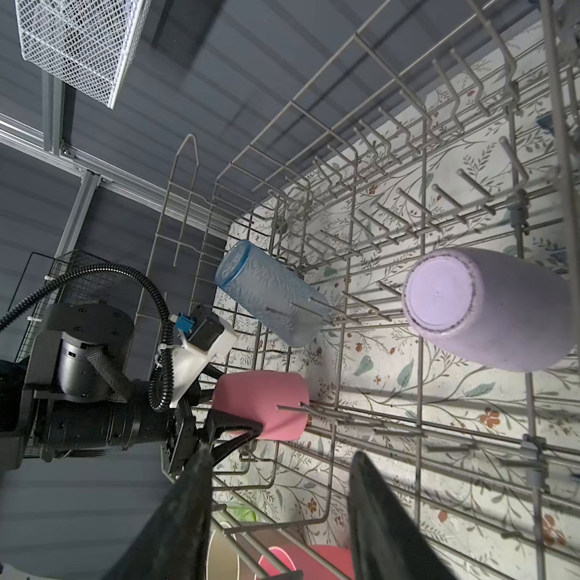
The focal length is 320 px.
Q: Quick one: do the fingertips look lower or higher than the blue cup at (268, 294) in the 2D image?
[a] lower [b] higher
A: [a] lower
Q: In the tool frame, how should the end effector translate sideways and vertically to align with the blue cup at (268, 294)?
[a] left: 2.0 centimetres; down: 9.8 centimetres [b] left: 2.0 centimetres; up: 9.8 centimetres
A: [a] left: 2.0 centimetres; down: 9.8 centimetres
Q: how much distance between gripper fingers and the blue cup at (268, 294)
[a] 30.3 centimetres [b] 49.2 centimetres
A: [a] 30.3 centimetres
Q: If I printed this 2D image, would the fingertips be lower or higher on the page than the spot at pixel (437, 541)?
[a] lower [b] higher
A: [b] higher
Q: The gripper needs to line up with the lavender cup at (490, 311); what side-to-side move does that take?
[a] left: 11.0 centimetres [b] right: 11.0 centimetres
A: [b] right: 11.0 centimetres
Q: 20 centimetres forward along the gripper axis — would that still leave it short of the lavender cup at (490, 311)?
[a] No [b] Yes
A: [a] No
